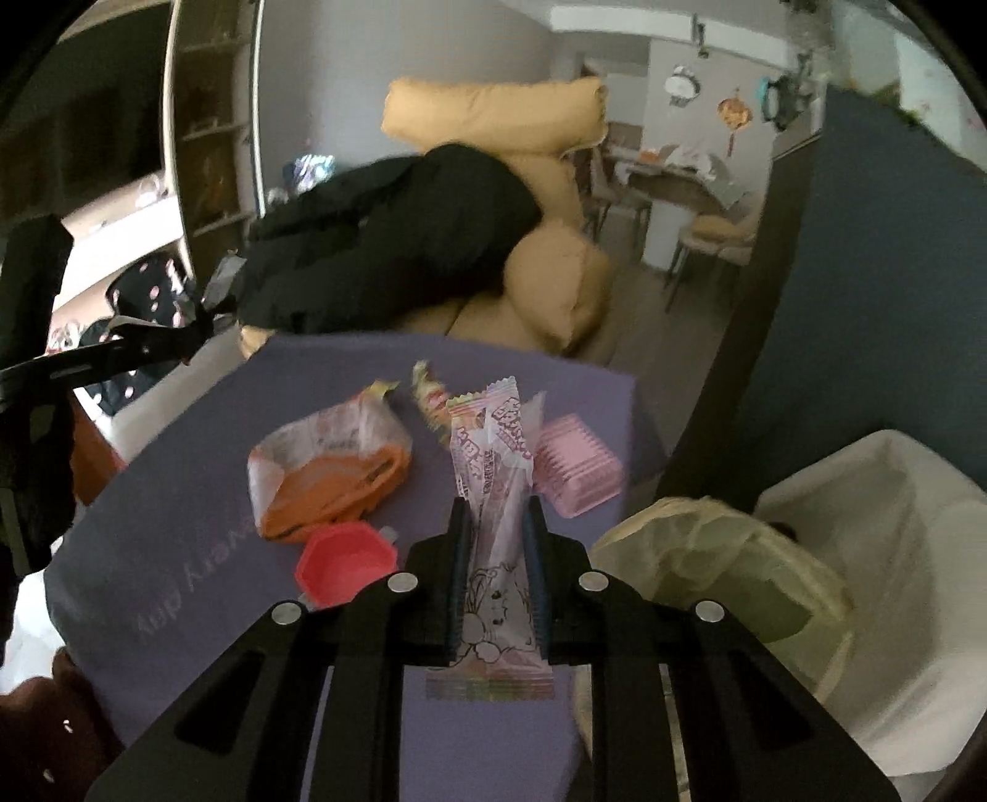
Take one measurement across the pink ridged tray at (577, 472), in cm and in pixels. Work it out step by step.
Physical span ≈ 7.5 cm
Opposite edges: (540, 436), (604, 502)
Span in the image = √((604 − 540)² + (502 − 436)²) = 92 px
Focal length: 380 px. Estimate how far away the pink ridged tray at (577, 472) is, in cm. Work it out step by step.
Depth = focal length × physical span / span in the image = 380 × 7.5 / 92 = 31.0 cm
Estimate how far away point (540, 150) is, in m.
0.830
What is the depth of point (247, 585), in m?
0.226
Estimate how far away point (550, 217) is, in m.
0.780
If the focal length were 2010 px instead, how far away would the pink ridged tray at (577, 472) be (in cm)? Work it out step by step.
Depth = focal length × physical span / span in the image = 2010 × 7.5 / 92 = 163.9 cm
